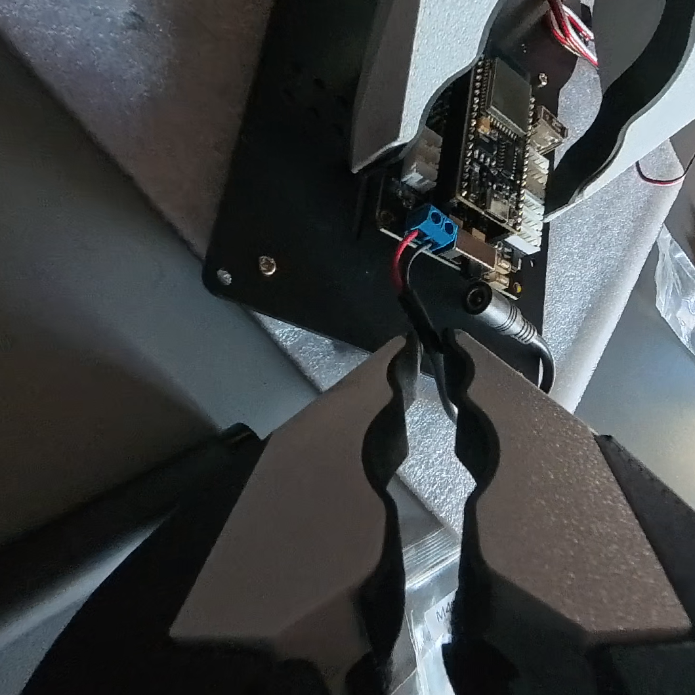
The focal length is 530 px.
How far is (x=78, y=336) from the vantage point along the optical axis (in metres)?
0.13

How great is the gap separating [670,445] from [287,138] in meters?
0.26

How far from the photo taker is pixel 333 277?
15.4 centimetres

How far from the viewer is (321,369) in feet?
0.52

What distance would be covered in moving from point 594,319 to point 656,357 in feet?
0.24

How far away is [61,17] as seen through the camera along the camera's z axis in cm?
13.9

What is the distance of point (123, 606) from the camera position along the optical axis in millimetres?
72

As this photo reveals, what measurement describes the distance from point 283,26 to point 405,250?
7.2 centimetres

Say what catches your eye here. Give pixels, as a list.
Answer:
- black cable (427, 325)

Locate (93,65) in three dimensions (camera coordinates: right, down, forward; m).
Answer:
(-0.056, -0.064, 0.140)

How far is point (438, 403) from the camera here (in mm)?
179

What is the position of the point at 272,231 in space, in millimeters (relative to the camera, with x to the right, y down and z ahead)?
(-17, -30, 147)

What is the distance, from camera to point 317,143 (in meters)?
0.16

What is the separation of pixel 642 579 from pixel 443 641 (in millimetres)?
122

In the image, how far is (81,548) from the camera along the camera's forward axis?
11.1cm
